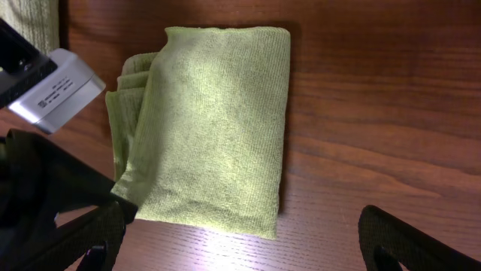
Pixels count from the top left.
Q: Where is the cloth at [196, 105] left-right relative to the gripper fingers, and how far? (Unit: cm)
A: Around 3.5 cm to the left.
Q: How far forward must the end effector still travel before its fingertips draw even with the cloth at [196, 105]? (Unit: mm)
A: The cloth at [196, 105] is 123 mm ahead.
